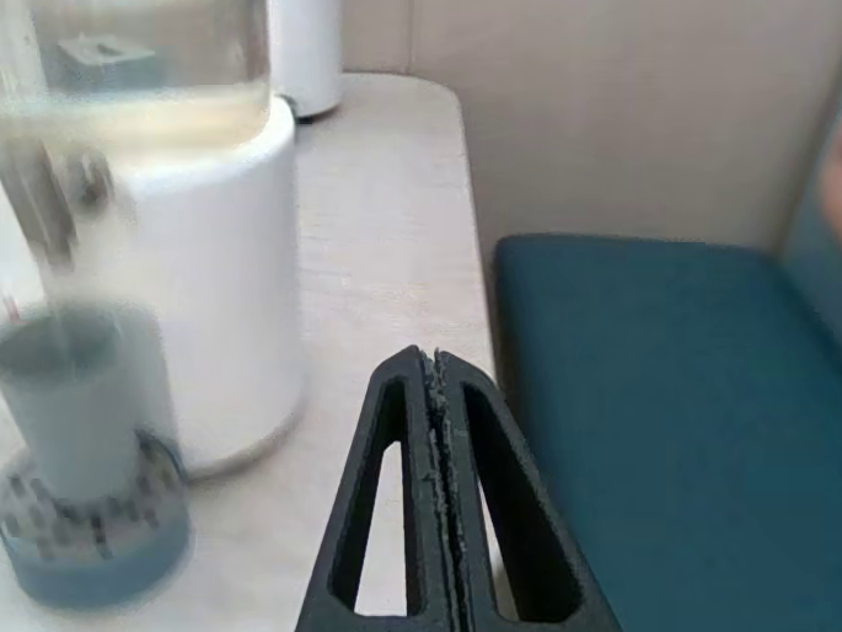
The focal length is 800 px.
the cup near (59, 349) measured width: 6.8 cm
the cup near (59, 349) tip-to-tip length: 12.2 cm
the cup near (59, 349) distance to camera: 47.0 cm
